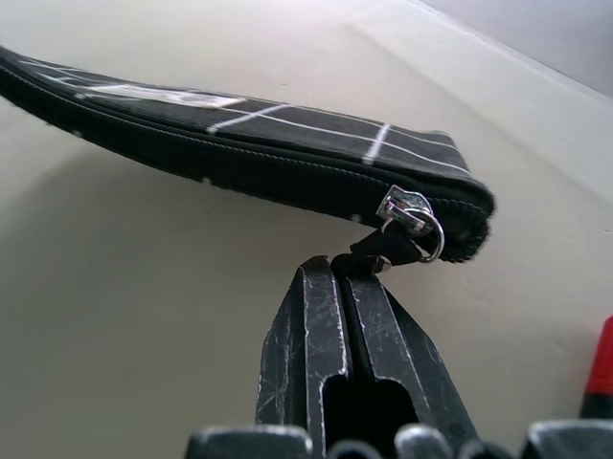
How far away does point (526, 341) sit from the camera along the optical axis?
0.127 meters

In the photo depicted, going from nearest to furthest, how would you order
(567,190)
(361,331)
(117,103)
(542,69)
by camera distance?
(361,331) → (117,103) → (567,190) → (542,69)

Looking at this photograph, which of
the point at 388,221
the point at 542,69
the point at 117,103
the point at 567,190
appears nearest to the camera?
the point at 388,221

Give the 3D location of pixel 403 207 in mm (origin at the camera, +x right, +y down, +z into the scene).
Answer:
(22, -5, 84)

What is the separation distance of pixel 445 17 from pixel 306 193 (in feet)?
0.759

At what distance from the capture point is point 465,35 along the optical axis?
0.784ft

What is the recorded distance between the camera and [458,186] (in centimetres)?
8.8

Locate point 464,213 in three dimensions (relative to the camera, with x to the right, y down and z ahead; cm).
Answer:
(3.7, -0.4, 8.6)

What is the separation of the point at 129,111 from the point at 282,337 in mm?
90

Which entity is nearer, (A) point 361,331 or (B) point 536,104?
(A) point 361,331

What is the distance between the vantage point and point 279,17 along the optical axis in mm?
284

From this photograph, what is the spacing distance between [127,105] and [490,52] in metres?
0.212

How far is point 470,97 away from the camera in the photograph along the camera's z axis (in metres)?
0.207

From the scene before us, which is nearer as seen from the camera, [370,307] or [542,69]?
[370,307]

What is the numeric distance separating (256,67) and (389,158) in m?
0.185

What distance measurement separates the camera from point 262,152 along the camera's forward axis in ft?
0.302

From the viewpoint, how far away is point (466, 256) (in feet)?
0.300

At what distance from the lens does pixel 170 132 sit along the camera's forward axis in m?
0.100

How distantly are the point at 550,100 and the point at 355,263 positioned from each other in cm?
17.8

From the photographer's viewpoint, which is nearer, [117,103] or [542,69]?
[117,103]

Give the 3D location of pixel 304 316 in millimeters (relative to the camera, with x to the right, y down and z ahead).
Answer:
(0, 15, 67)

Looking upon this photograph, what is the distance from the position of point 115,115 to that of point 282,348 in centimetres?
9.5

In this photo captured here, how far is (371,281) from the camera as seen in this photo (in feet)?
0.260
